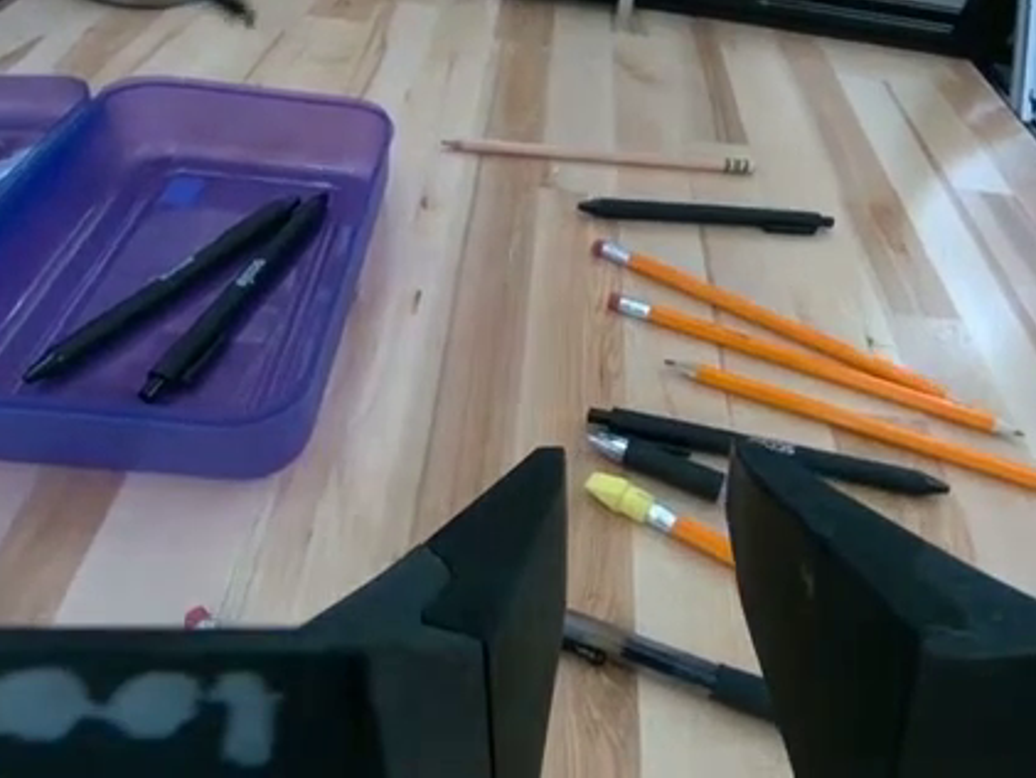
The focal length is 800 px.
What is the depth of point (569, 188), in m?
0.441
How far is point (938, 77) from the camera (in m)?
0.647
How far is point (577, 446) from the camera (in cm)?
30.5
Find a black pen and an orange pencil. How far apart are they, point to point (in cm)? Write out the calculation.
Black pen: pixel (153, 296), depth ≈ 31.7 cm
Orange pencil: pixel (1012, 471), depth ≈ 32.4 cm
Gap across the image ≈ 35.4 cm
Depth gap = 32.4 - 31.7 = 0.7 cm
Distance = √(gap across the image² + depth gap²) = √(35.4² + 0.7²) = 35.4 cm
